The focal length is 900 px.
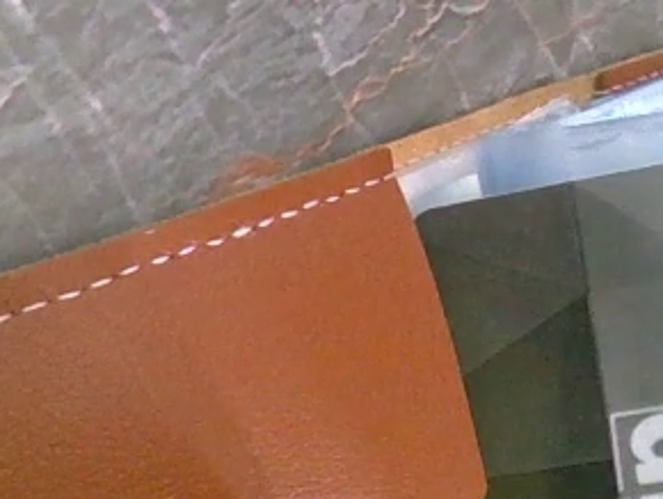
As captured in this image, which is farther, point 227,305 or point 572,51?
point 572,51

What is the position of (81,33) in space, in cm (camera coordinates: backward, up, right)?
(-8.2, 1.9, -2.2)

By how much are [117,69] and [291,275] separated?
0.083 feet

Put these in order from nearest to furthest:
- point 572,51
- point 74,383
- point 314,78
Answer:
point 74,383 → point 314,78 → point 572,51

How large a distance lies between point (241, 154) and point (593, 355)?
0.151 ft

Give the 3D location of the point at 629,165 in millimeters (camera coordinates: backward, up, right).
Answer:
(-100, 9, 33)

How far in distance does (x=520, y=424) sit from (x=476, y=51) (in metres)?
0.05

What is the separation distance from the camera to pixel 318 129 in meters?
0.10

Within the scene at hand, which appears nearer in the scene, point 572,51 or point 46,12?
point 46,12

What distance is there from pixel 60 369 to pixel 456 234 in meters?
0.05

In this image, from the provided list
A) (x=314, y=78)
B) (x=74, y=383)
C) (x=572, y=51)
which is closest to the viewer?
(x=74, y=383)

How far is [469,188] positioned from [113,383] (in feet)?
0.16

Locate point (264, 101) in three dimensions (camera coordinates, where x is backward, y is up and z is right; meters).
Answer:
(-0.095, 0.015, -0.007)

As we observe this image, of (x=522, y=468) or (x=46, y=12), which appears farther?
(x=522, y=468)

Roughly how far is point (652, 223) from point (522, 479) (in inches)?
1.31

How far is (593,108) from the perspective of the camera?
12.5cm

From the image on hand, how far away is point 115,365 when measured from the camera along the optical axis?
7.8cm

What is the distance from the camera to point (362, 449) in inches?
3.74

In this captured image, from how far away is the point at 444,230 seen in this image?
102 mm

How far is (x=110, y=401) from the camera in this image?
0.254ft

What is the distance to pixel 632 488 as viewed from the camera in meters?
0.10

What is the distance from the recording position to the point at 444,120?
0.11 meters

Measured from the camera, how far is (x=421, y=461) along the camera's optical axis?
100 millimetres
